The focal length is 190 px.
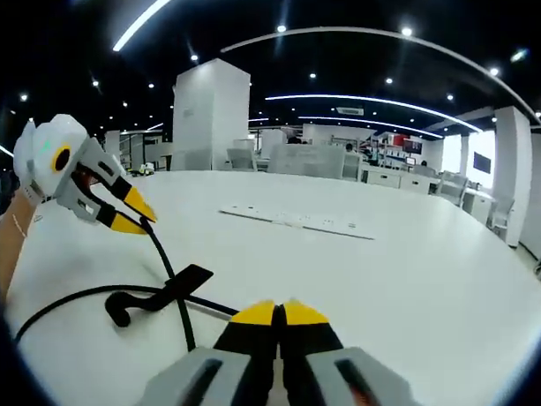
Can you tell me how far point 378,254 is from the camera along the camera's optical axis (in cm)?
20.6

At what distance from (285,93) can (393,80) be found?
9.651 ft

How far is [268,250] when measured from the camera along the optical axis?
226mm

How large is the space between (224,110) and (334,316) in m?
3.148

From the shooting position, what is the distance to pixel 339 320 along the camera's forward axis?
11.6 centimetres

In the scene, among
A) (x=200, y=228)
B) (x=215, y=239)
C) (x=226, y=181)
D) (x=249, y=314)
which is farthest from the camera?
(x=226, y=181)

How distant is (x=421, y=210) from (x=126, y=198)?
2.063ft

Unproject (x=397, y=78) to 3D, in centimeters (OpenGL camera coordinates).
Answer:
(262.5, 271.2, -256.1)

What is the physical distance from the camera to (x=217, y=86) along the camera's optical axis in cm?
243.1

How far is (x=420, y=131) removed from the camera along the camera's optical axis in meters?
4.282

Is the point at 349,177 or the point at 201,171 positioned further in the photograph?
the point at 349,177

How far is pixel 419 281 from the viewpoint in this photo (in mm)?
143

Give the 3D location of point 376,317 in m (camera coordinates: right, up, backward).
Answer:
(0.086, -0.092, -0.112)

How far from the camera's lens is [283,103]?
5.032 metres

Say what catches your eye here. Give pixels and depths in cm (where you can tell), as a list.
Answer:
- desk (416,280): 14.6 cm
- cable (62,302)
- Velcro strap (160,296): 12.9 cm

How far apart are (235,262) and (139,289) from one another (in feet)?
0.362

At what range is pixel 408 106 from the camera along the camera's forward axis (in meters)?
3.462

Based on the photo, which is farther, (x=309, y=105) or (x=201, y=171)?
(x=309, y=105)
